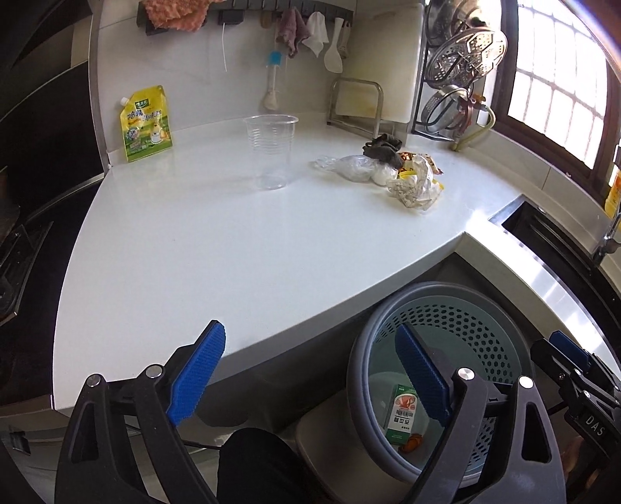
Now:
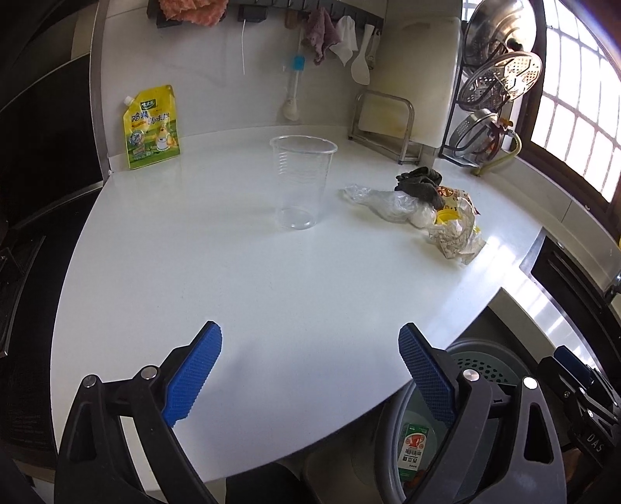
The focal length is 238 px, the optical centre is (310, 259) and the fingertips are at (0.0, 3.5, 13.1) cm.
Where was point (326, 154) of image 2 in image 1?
[289, 124]
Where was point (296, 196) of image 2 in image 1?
[271, 167]
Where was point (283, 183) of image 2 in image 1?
[259, 156]
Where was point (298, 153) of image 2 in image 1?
[268, 127]
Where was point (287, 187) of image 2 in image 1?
[263, 160]
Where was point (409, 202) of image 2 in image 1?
[369, 162]
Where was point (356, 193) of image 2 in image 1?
[325, 162]
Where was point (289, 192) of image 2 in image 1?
[265, 163]
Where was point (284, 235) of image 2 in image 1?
[260, 195]
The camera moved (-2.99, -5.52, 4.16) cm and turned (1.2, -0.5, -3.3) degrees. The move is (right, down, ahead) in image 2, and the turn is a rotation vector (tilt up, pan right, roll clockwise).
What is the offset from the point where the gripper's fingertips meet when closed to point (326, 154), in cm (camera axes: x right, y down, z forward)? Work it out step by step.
In image 1: (289, 124)
Lens distortion: too large to triangulate
Estimated depth ≈ 20.9 cm
Right of the camera ≈ 1.5 cm
Down from the camera ≈ -9.9 cm
From the fingertips = (right, down, depth) - fingertips = (1.5, -9.9, 20.9) - (0.0, 3.5, 13.1) = (1.5, -13.4, 7.8) cm
Between the fingers? no
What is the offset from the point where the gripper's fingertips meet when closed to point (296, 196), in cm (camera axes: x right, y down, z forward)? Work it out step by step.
In image 1: (271, 167)
Lens distortion: too large to triangulate
Estimated depth ≈ 24.1 cm
Right of the camera = (x - centre x) · depth / focal length = (296 - 310) · 24.1 / 238 = -1.4 cm
Down from the camera = (y - centre y) · depth / focal length = (196 - 259) · 24.1 / 238 = -6.4 cm
From the fingertips = (right, down, depth) - fingertips = (-1.4, -6.4, 24.1) - (0.0, 3.5, 13.1) = (-1.4, -9.9, 11.0) cm
Between the fingers? no
